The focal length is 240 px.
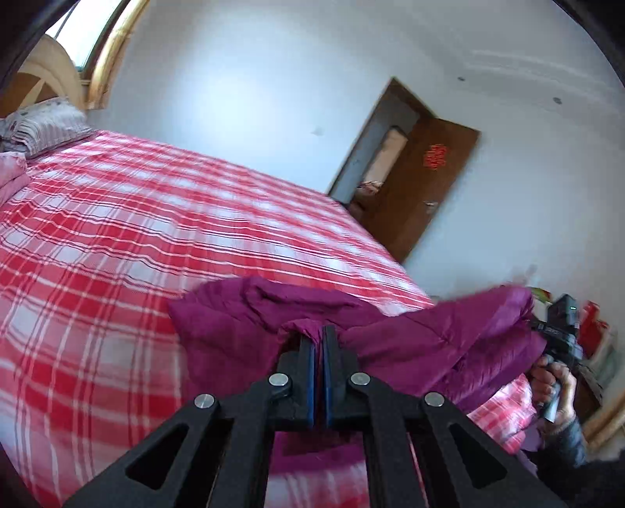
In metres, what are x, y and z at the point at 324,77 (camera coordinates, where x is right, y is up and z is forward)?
(0.090, 1.860, 1.795)

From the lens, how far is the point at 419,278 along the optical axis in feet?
8.076

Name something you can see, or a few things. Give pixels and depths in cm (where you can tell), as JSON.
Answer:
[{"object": "brown door", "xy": [422, 184], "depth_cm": 244.7}, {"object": "grey pillow", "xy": [43, 125]}, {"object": "large magenta quilted garment", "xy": [426, 336]}, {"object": "red plaid cover", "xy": [156, 242], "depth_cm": 40.9}]

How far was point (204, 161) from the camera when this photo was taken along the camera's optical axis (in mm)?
1043

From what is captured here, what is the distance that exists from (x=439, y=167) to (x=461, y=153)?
31.7cm

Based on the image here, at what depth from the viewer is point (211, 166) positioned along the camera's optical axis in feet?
3.366

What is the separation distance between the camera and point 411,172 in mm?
2587

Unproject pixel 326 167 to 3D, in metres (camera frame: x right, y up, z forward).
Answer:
(0.122, 1.097, 2.443)

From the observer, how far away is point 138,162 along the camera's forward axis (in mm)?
672

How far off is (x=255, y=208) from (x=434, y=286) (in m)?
2.114

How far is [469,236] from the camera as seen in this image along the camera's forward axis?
1.999 meters

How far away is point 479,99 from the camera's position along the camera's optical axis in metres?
1.764

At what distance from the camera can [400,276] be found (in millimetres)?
915

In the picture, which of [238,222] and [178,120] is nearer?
[238,222]

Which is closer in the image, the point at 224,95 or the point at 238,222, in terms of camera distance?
the point at 238,222

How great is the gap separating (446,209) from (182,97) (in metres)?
2.815

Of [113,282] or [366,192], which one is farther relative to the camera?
[366,192]

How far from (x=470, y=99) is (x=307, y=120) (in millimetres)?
2012
